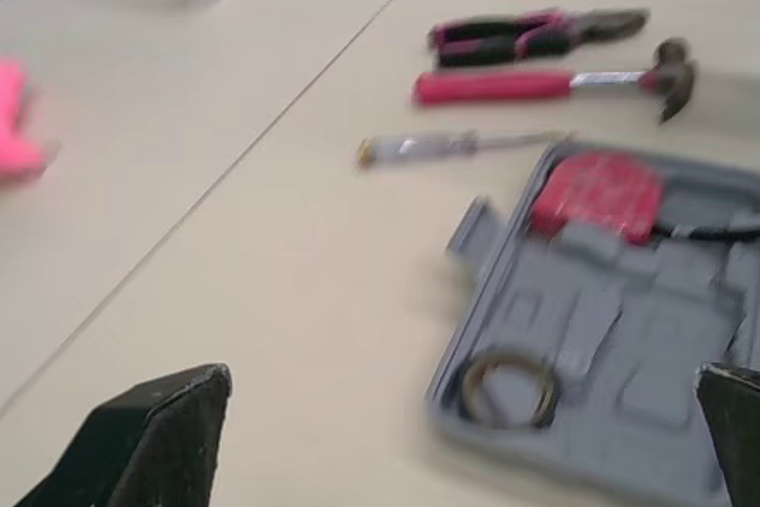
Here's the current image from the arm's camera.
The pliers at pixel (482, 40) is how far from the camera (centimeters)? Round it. 47 cm
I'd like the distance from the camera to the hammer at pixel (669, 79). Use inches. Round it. 16 in
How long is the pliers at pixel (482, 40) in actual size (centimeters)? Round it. 15 cm
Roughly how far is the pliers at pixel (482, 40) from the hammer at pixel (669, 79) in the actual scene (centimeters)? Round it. 13 cm
